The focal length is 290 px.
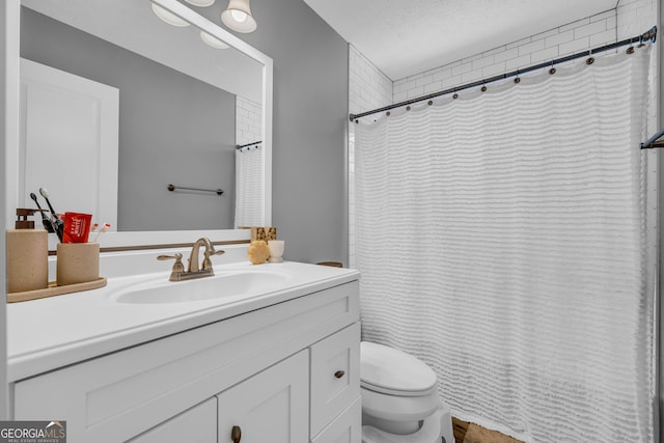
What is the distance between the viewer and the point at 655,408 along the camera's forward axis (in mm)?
1272

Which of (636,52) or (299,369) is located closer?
(299,369)

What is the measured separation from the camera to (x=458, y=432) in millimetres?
1623

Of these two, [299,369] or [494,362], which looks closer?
[299,369]

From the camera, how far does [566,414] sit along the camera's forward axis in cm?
141

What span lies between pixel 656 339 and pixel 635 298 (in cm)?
24

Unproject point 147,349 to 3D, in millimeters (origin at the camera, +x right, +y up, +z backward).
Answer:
(-345, -239, -549)

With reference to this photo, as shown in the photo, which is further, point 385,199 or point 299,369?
point 385,199

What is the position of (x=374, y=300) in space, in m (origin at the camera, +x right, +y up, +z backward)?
(0.30, -0.56, -2.06)

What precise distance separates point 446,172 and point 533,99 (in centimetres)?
54

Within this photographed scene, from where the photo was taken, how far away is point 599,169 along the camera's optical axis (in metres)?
1.32

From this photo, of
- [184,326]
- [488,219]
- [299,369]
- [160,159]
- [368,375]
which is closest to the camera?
[184,326]

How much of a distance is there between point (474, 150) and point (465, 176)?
0.49 ft

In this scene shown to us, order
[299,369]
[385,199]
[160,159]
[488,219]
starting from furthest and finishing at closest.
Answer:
[385,199] > [488,219] > [160,159] > [299,369]

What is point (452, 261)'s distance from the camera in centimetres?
172

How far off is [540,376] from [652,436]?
0.41 m

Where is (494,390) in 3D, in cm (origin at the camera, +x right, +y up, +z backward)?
(89, -93, -161)

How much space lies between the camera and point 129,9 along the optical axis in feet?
3.46

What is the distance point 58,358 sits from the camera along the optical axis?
17.5 inches

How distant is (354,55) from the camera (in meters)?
2.26

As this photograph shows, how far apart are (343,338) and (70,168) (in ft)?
3.45

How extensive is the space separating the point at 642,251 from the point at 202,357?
5.63ft

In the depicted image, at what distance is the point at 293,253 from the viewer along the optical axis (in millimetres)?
1702
